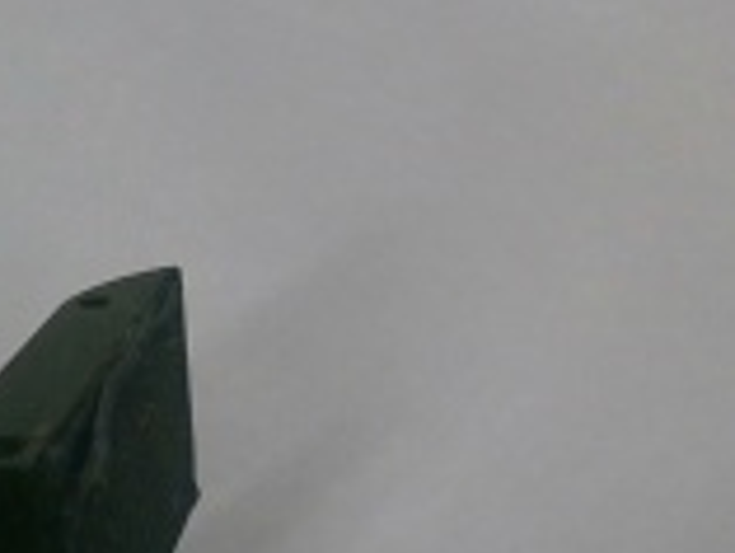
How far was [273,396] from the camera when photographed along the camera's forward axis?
0.161 metres

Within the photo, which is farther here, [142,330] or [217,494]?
[217,494]

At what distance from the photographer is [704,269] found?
0.673 ft

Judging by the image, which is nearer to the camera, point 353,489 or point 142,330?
point 142,330

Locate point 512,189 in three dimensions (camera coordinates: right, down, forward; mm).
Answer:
(28, -17, 199)

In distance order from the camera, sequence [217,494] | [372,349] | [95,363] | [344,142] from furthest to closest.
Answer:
[344,142]
[372,349]
[217,494]
[95,363]

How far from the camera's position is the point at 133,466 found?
0.087 m

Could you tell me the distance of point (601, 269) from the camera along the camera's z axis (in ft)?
0.643

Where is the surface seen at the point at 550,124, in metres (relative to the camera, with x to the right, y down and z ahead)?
(0.038, -0.031, 0.211)

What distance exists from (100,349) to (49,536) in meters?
0.020

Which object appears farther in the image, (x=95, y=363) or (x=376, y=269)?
(x=376, y=269)

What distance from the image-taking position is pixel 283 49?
0.649 ft

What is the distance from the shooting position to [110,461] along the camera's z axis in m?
0.081

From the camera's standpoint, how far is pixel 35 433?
0.237 feet

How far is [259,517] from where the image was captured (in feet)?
0.494

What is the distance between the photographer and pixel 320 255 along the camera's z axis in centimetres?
17.7

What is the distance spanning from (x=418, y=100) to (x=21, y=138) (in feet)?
0.247

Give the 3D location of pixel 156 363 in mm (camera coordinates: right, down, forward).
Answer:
(-19, 8, 93)

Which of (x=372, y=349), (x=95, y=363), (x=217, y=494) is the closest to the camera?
(x=95, y=363)

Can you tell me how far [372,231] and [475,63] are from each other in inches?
2.03

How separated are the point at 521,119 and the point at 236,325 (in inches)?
3.13

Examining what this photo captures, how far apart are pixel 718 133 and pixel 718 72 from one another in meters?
0.020
